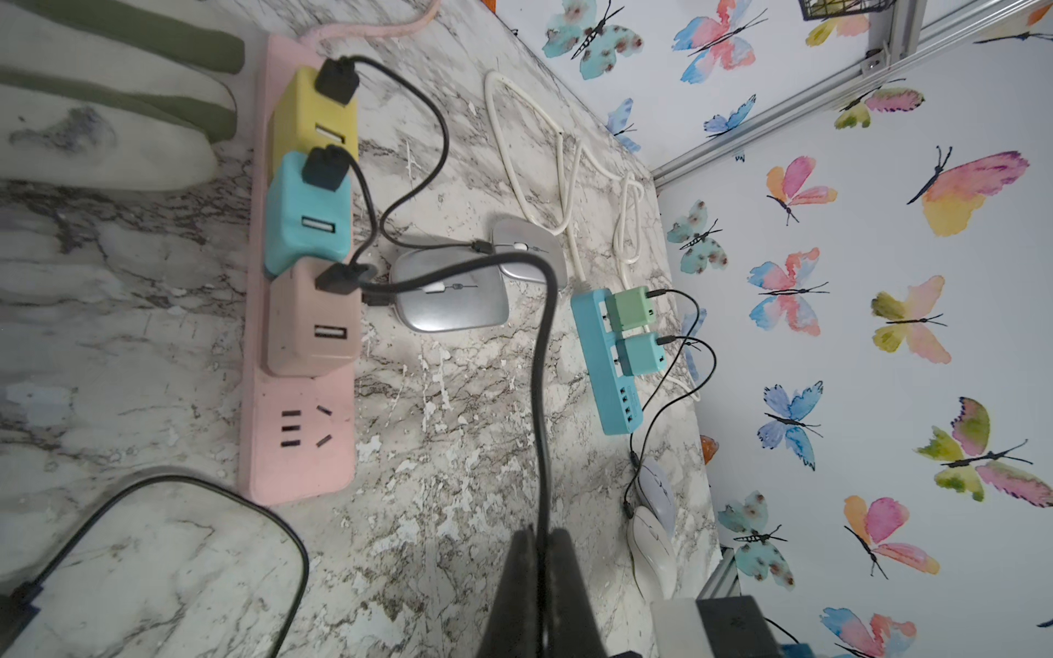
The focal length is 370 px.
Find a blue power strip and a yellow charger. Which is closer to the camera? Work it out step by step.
Blue power strip: pixel (616, 396), depth ≈ 41.9 cm
Yellow charger: pixel (312, 122), depth ≈ 15.8 cm
Comparison: 15.8 < 41.9
Answer: yellow charger
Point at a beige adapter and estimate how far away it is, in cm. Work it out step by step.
Location: (312, 318)
Endpoints: (268, 317), (359, 316)
Apparent span = √((359 − 268)² + (317 − 316)²) = 91 px
True span ≈ 3.8 cm
Depth = focal length × true span / apparent span = 370 × 3.8 / 91 = 15.5 cm
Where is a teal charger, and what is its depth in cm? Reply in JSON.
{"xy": [309, 213], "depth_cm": 15.0}
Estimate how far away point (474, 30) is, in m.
0.387
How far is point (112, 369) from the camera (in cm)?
15.0
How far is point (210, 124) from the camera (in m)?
0.182
